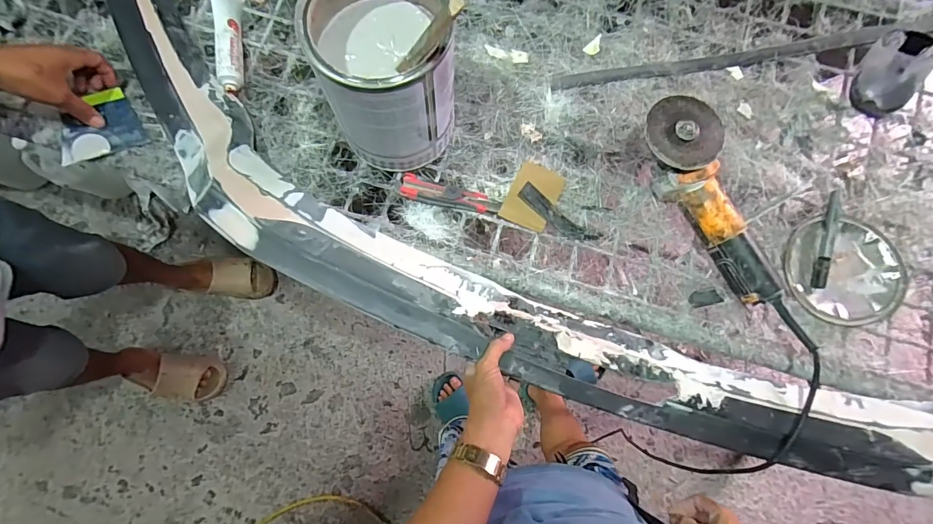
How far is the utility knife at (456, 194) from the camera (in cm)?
62.0
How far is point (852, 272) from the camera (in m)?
0.589
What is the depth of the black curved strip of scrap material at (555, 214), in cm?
61.8
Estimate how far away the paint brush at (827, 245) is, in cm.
60.2
